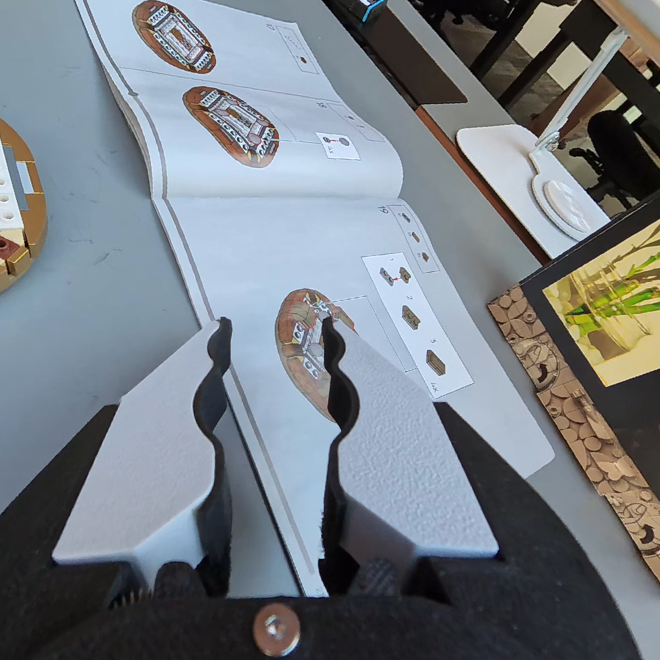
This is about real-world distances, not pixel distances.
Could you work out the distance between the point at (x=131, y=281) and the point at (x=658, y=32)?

343 millimetres

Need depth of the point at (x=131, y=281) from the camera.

164 millimetres

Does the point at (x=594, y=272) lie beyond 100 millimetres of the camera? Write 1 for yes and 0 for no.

1

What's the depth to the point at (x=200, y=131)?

204 millimetres

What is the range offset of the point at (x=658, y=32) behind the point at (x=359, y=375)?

175 millimetres

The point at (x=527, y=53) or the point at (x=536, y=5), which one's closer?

the point at (x=536, y=5)

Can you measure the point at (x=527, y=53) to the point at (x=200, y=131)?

4182 millimetres

